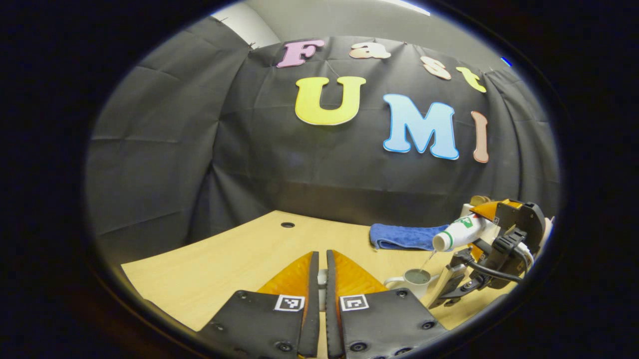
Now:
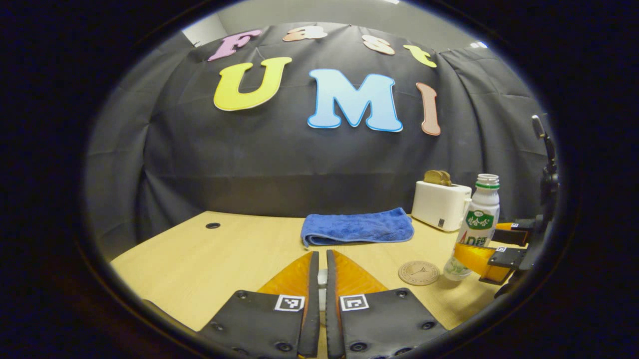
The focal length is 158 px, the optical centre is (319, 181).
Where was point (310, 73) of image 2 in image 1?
[384, 97]
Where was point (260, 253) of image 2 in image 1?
[338, 251]
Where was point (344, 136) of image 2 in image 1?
[411, 160]
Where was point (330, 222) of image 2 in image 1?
[393, 231]
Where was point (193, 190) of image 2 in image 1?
[267, 190]
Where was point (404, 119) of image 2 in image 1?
[460, 148]
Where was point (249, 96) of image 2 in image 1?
[331, 113]
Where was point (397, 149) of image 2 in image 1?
[452, 175]
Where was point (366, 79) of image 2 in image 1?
[431, 107]
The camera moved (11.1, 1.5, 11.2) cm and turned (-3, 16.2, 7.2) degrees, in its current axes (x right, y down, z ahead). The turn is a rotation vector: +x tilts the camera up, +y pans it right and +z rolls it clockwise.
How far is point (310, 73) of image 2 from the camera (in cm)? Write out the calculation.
Match in image 1: (384, 97)
Lens distortion: too large to triangulate
Depth ≈ 55.0 cm
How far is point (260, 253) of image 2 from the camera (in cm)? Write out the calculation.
Match in image 1: (338, 251)
Lens distortion: too large to triangulate
Depth ≈ 34.0 cm
